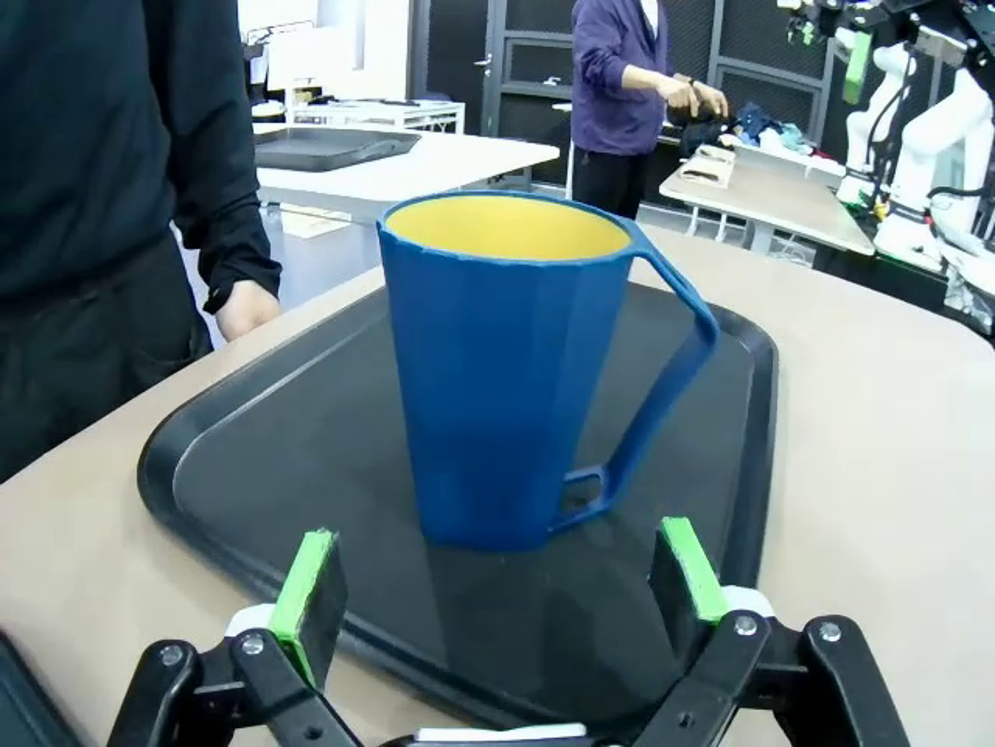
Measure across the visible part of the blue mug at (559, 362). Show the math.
Real size ≈ 12.6 cm
Edge pixels: (536, 195), (581, 520)
Apparent size = √((581 − 536)² + (520 − 195)²) = 328 px
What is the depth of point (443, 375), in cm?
15.9
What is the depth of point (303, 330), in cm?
32.9
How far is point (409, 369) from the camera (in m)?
0.17
